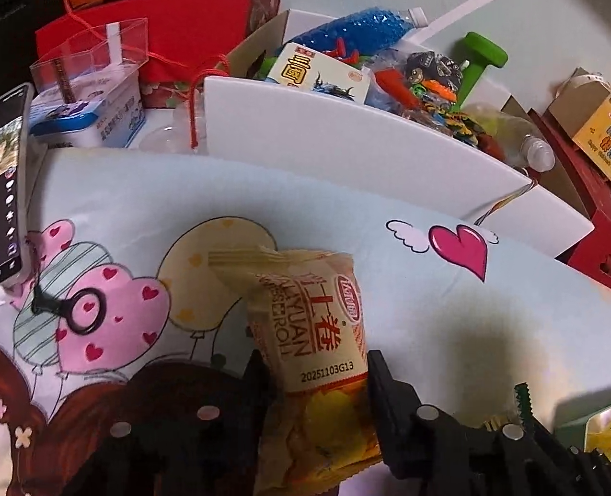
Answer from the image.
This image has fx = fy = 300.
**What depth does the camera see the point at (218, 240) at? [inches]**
5.9 in.

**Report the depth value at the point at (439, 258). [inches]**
6.8 in.

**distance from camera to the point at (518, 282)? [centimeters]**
18.2 cm.

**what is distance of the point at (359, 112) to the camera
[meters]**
0.186 m.

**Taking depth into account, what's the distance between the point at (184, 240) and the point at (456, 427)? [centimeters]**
14.6 cm.

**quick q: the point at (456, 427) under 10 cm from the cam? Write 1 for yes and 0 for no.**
1

